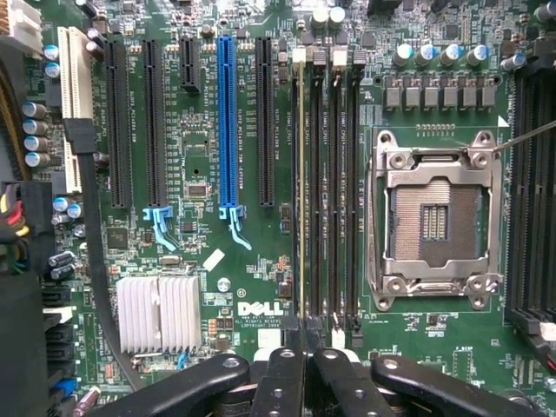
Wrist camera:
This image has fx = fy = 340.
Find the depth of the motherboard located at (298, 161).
Maybe 19.0 centimeters.

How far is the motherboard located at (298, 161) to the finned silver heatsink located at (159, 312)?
It's about 11.6 centimeters.

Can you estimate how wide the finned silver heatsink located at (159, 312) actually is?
Approximately 4.5 centimeters.

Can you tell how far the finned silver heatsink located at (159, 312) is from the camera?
It's about 19.4 centimeters away.

